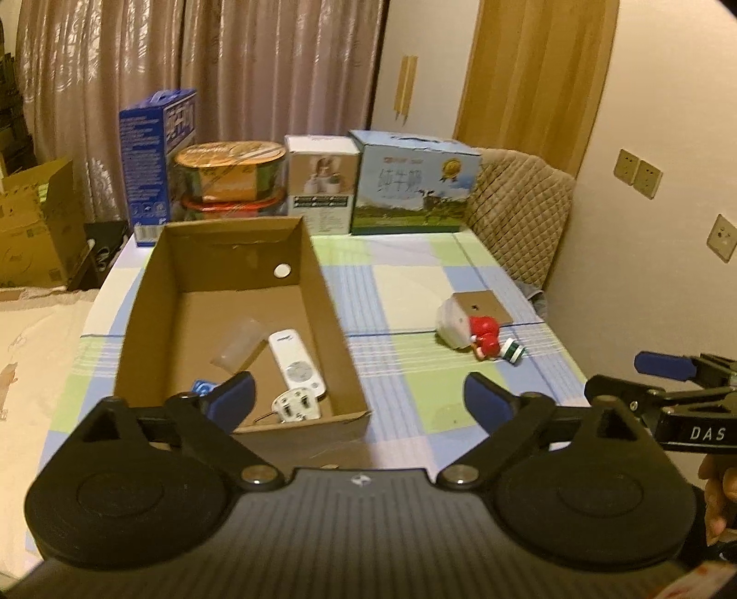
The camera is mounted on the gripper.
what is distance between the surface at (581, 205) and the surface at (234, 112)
1468 millimetres
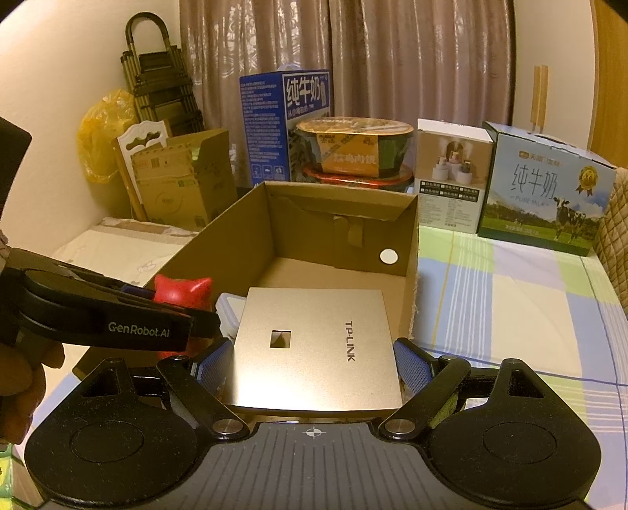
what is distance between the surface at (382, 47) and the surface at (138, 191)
1355 millimetres
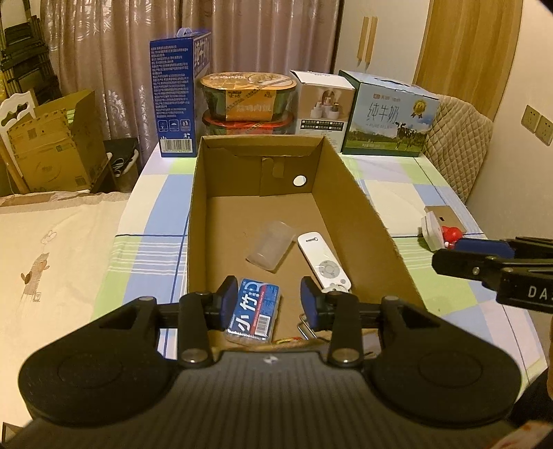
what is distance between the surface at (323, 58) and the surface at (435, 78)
861 millimetres
